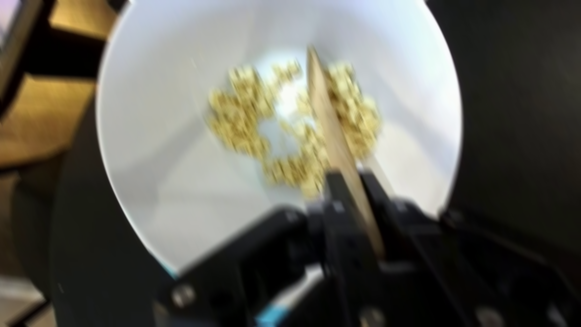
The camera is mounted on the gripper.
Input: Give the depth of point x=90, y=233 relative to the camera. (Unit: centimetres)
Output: 47.2 cm
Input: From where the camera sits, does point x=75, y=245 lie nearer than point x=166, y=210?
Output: nope
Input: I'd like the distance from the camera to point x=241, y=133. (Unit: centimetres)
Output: 36.3 cm
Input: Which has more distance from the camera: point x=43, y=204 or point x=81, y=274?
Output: point x=43, y=204
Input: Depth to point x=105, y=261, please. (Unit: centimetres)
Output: 47.9 cm
